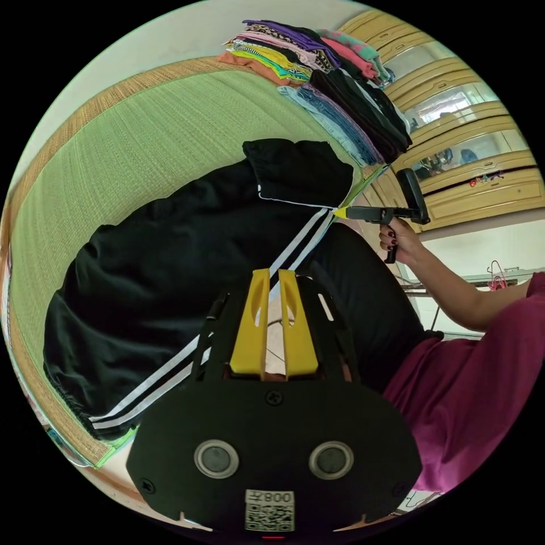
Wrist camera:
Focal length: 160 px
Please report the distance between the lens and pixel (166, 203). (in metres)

0.232 m

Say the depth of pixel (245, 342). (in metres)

0.072 m

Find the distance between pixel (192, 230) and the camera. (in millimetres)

257 mm

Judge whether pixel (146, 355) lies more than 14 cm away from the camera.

yes

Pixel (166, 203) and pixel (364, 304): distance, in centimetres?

49.4 cm

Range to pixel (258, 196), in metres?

0.314 m

